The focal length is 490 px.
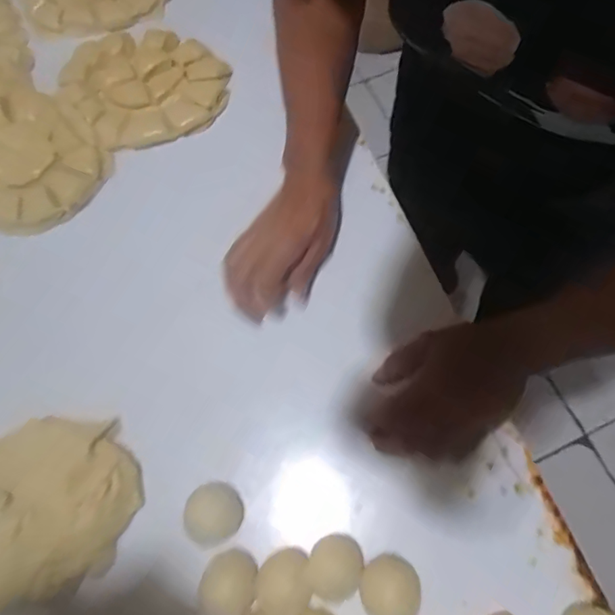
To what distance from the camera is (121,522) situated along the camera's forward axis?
46.4cm

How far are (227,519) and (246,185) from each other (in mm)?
1064

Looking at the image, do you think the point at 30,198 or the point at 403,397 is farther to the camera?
the point at 30,198

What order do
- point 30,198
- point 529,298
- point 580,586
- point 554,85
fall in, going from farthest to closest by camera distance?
point 30,198 > point 529,298 > point 580,586 > point 554,85

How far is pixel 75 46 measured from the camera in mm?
645

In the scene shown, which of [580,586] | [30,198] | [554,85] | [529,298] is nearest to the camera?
[554,85]

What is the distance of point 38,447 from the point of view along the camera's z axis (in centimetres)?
46.8

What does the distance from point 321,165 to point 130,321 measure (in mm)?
526

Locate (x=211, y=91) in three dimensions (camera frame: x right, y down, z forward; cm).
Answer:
(-11.9, -27.6, 59.7)

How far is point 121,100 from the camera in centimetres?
60.8

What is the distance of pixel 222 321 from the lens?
99.8 cm

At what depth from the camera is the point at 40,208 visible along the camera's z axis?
56.1cm

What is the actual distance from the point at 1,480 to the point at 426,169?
0.487 metres

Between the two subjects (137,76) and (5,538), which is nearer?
(5,538)

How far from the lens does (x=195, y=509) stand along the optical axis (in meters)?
0.450

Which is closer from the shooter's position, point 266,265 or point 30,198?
point 266,265

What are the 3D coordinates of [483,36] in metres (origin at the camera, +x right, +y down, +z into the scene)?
(0.126, -0.194, 0.317)

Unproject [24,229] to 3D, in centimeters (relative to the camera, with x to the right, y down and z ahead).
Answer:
(-30.8, -9.2, 55.9)

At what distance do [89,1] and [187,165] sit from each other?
24.35 inches

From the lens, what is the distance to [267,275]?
0.476 meters

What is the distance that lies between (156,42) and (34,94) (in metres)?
0.165

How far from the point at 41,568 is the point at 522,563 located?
38.0 cm

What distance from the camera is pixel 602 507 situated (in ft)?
3.965
